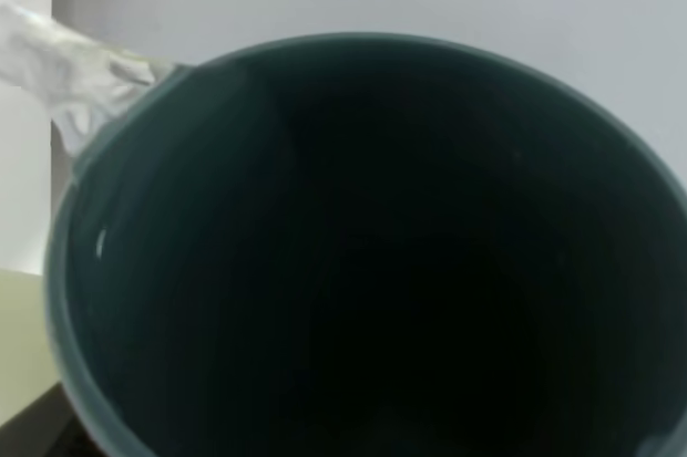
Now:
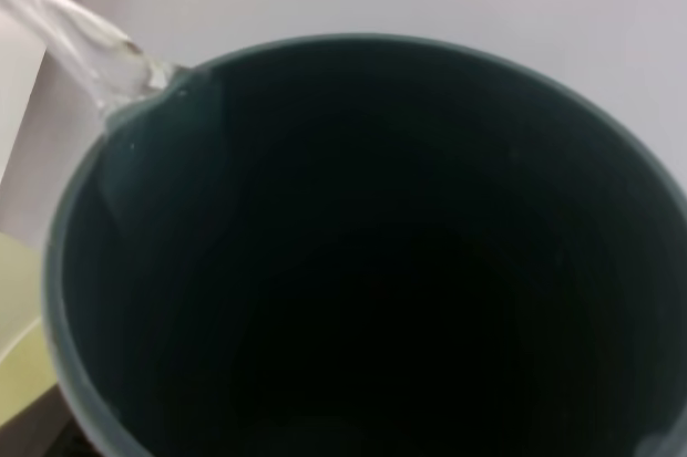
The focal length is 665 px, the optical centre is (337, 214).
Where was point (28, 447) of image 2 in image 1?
on the gripper
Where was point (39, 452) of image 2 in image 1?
on the gripper
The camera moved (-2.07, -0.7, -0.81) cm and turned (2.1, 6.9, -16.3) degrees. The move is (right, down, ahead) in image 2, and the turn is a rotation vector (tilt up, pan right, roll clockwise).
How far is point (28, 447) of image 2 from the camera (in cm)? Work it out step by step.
Match in image 1: it moves with the camera, so can't triangulate
Depth: about 8.5 cm
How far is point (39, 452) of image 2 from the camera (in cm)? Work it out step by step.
Match in image 1: it moves with the camera, so can't triangulate
Depth: about 8.7 cm
